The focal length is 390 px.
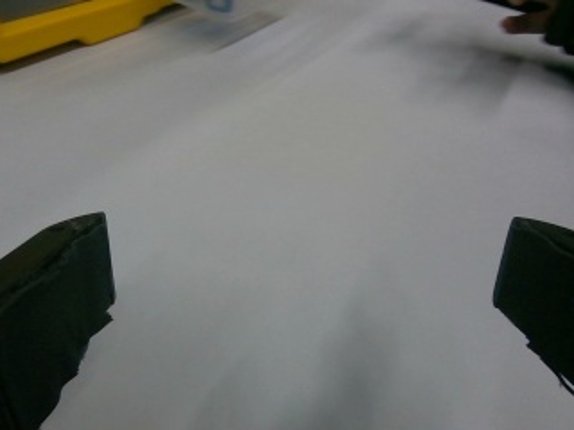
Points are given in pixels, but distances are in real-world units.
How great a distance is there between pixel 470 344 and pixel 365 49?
0.943 ft

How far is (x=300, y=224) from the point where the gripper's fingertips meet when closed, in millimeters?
82

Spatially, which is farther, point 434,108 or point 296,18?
point 296,18

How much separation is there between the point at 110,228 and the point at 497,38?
0.456 metres

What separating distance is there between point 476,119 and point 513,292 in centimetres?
25.2

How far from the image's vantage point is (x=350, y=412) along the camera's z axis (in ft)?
0.452

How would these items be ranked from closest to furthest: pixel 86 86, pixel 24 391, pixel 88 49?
1. pixel 24 391
2. pixel 86 86
3. pixel 88 49

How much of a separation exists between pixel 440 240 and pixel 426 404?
0.087 m

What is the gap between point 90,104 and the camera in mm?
236

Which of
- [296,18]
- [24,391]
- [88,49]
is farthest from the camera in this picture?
[296,18]

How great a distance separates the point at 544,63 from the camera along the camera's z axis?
15.87 inches

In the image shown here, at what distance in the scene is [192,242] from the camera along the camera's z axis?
17.6 cm

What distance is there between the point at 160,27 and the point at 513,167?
0.973 feet

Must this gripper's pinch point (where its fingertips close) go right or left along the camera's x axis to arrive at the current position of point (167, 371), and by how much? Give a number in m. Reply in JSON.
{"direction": "left", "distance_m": 0.046}

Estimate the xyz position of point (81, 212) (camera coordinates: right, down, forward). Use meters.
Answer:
(-0.096, -0.001, 0.177)

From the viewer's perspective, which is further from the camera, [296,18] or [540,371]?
[296,18]

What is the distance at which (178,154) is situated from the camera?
21.7cm

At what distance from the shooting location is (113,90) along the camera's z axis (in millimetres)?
252

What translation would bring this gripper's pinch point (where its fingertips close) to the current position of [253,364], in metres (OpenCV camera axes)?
(-0.016, 0.048, 0.029)

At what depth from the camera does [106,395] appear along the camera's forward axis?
12.6 centimetres

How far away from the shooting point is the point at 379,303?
172 mm

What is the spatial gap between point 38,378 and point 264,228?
13.3cm

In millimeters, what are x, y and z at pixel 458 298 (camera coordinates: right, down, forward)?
(78, 38, 182)

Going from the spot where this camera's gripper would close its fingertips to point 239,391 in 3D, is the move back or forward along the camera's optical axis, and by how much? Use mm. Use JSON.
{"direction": "forward", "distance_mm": 21}

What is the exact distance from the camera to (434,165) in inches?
9.88

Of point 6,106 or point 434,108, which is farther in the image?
point 434,108

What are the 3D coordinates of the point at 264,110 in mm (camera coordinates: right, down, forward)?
(-16, -71, 265)
